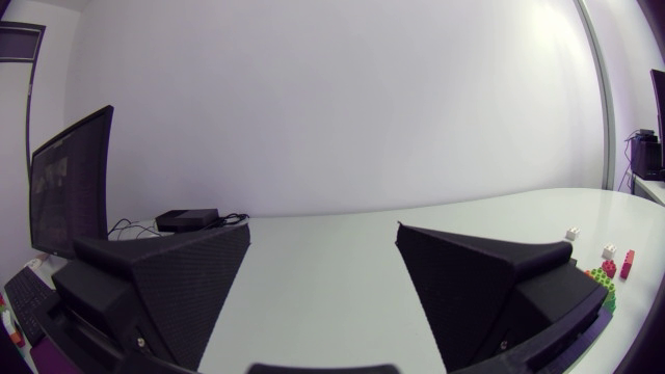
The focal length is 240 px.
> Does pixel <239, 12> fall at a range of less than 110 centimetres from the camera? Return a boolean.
true
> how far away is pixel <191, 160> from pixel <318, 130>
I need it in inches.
They're about 20.3 inches apart.
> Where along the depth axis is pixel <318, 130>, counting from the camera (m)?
Roughly 0.761 metres from the viewpoint.
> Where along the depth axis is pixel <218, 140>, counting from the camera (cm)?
I'd say 80.1 centimetres.
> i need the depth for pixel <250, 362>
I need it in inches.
8.4 inches, roughly.
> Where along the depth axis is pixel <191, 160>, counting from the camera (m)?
0.833 metres from the camera.
